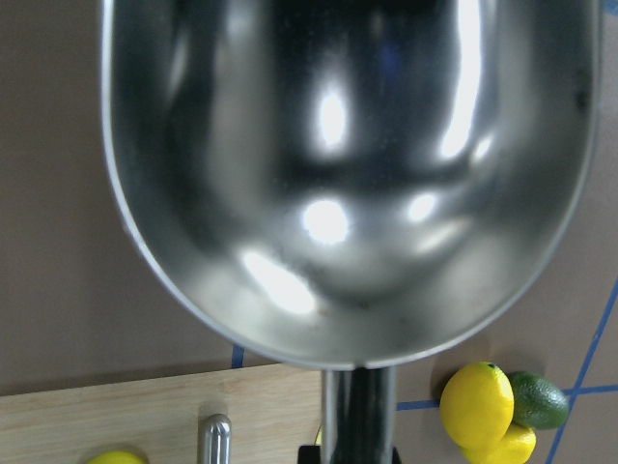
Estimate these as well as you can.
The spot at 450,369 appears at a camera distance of 18.1 inches.
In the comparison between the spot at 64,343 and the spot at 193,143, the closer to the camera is the spot at 193,143.
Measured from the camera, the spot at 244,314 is 3.6 inches away.
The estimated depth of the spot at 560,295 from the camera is 18.2 inches.
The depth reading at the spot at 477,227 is 4.7 inches.
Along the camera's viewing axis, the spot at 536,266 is 4.2 inches out.
